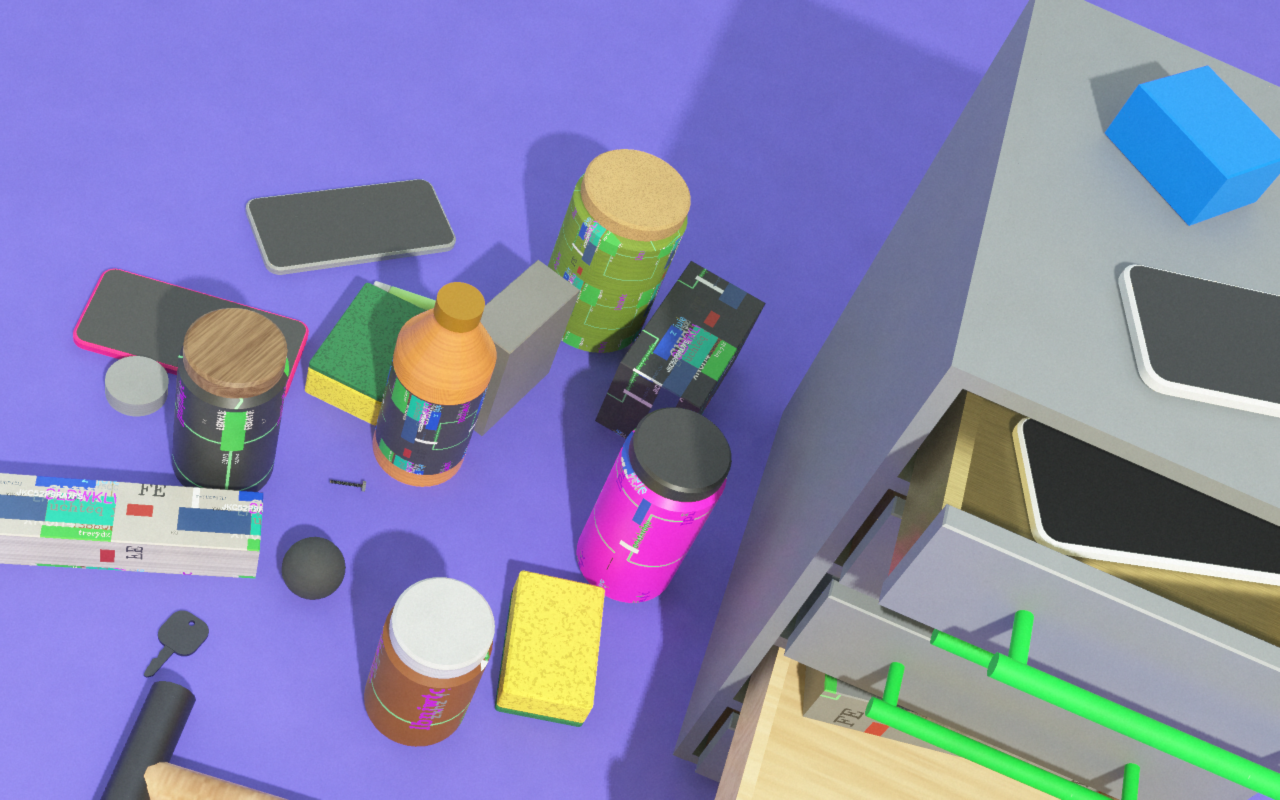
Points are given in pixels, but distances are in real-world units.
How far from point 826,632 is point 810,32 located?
2.681ft

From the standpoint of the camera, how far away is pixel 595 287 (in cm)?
109.8

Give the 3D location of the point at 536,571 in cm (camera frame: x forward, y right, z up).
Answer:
(103.4, -7.0, -11.6)

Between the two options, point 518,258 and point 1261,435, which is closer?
point 1261,435

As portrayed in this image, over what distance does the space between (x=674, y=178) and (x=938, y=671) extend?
43.3cm

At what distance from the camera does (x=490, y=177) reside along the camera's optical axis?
1.240 metres

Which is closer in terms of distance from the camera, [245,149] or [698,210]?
[245,149]

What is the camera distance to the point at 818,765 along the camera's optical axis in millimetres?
898

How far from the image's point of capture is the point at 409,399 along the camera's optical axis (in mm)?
978

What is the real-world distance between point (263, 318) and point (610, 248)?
254 mm

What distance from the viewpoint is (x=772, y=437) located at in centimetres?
116.1

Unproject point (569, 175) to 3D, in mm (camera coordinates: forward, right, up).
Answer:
(1267, -58, 186)

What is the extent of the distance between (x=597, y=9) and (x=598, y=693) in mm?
686

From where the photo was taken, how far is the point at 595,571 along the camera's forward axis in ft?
3.348

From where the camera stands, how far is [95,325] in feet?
3.423

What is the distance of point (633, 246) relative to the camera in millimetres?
1063
